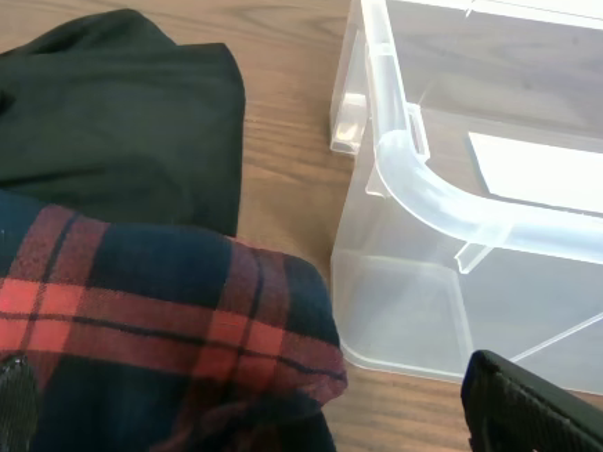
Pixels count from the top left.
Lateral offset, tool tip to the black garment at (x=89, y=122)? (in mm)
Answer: left: 84
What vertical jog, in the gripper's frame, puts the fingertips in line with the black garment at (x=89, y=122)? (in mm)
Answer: up: 10
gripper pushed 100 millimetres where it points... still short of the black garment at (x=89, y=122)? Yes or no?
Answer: Yes
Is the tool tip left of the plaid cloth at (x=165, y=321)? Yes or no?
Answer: No
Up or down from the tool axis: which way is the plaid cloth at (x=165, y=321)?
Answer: down
